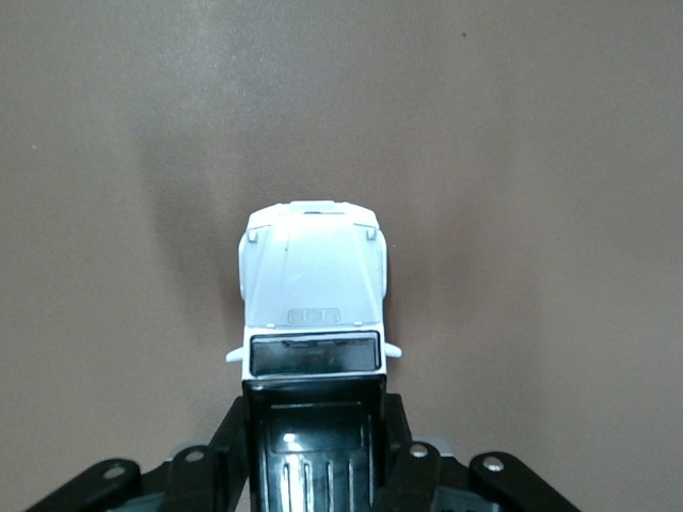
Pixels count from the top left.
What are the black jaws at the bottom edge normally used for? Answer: They're used for gripping and holding objects so they can be picked up or moved.
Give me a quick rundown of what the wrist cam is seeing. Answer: A toy vehicle with a white hood and a black top sits between two black gripper fingers at the bottom of the frame. The surface around it is plain brownish-grey, with soft shadows and a few tiny specks. Nothing else is on it.
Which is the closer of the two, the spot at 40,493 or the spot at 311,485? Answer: the spot at 311,485
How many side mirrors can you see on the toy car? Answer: Two side mirrors.
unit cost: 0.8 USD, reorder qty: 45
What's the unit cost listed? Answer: The unit cost is 0.8 USD.
